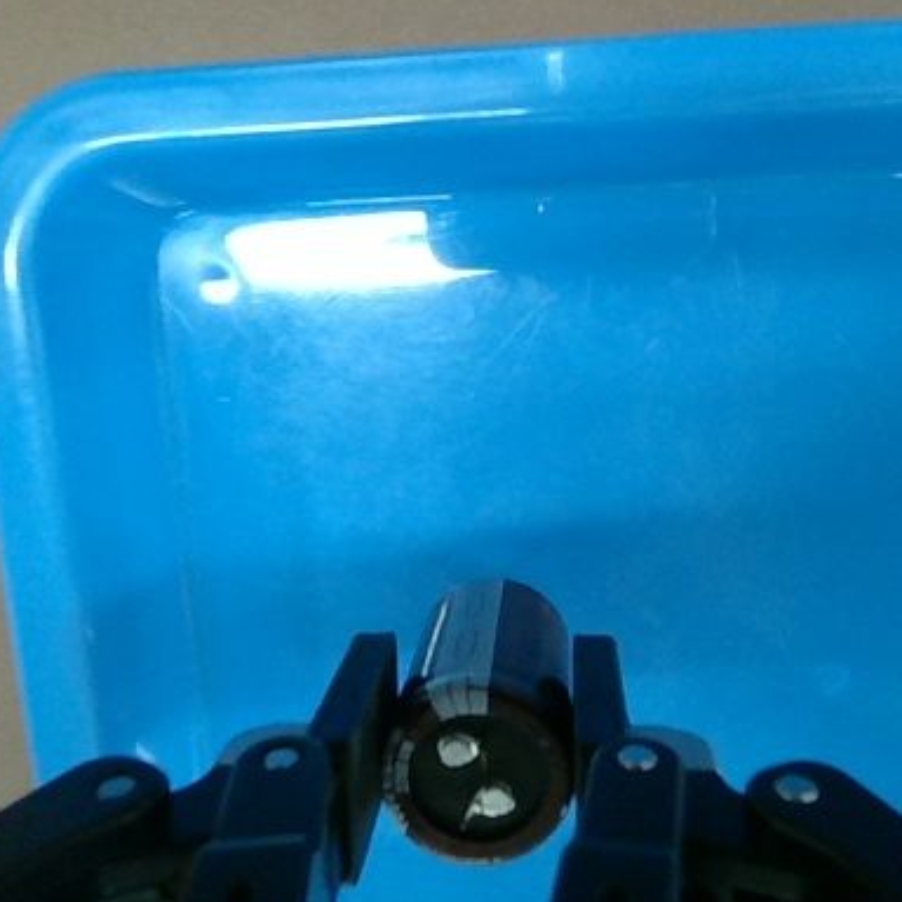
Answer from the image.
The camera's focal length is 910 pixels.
Q: How long is the capacitor in actual size? Answer in a sentence.
A: The span of the capacitor along its longest direction is 47 mm.
Q: Of the two, the capacitor and the shallow blue plastic tray, which is closest to the camera? Answer in a sentence.
A: Comparing the capacitor with the shallow blue plastic tray, the nearer to the camera is the capacitor.
Q: Determine whether the capacitor is narrower than 11 mm.
A: no
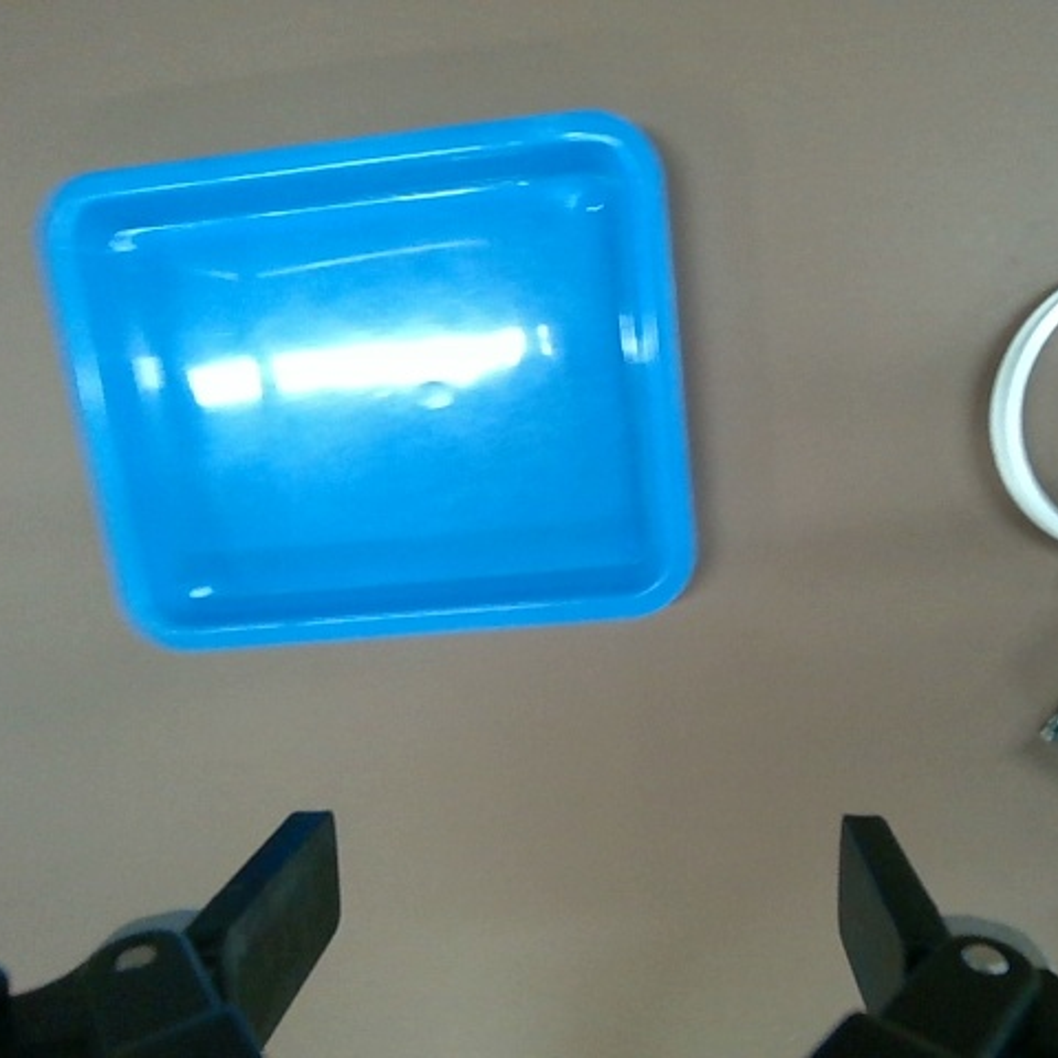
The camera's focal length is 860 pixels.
Q: Determine whether the shallow blue plastic tray is narrower than 100 mm.
A: no
